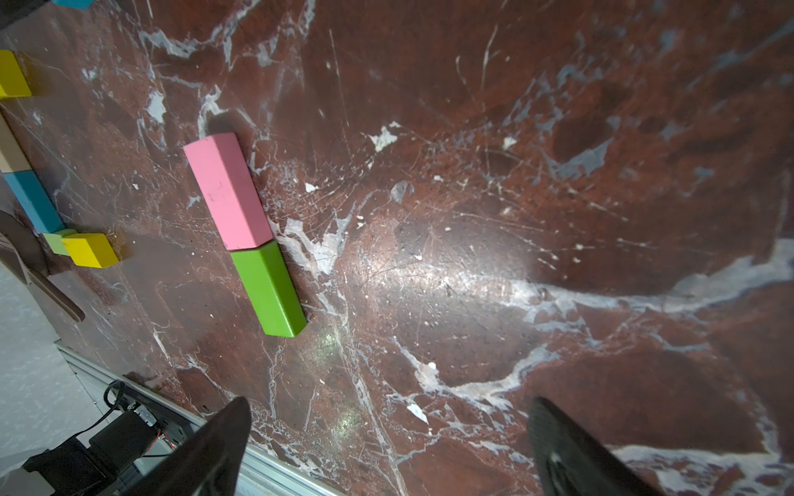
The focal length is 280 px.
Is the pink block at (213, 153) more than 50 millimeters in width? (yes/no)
No.

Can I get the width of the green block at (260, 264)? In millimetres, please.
31 millimeters.

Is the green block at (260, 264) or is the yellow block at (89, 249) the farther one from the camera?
The yellow block.

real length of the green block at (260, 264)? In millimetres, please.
60 millimeters.

